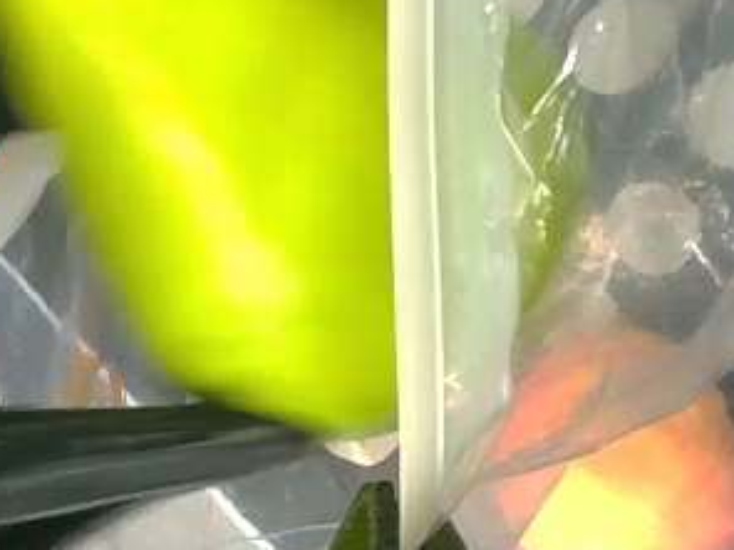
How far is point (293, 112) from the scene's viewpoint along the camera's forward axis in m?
0.118

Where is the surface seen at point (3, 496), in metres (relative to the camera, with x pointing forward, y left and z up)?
(0.117, 0.044, -0.027)

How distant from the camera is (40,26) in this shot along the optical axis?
118mm

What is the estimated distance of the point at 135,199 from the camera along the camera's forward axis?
0.120 m

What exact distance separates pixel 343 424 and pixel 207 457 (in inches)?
0.75

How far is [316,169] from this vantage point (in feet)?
0.390

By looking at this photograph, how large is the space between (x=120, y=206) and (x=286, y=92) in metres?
0.025

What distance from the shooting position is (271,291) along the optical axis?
0.392 ft

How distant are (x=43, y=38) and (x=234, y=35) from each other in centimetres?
2.3

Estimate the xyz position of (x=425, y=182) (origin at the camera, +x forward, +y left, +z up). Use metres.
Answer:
(0.116, -0.007, 0.011)

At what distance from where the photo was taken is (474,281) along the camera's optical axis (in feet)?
0.401

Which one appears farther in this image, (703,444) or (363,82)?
(703,444)

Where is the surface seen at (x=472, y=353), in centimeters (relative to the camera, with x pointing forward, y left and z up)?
(12.2, -1.3, -1.0)

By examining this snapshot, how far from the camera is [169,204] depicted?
11.8 cm

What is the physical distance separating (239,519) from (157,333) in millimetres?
341

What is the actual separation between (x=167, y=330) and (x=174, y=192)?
0.020 meters

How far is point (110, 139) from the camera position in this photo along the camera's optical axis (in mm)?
119

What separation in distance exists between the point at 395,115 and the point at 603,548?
7.05 inches

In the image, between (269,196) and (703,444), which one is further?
(703,444)

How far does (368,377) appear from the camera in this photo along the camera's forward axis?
127 mm
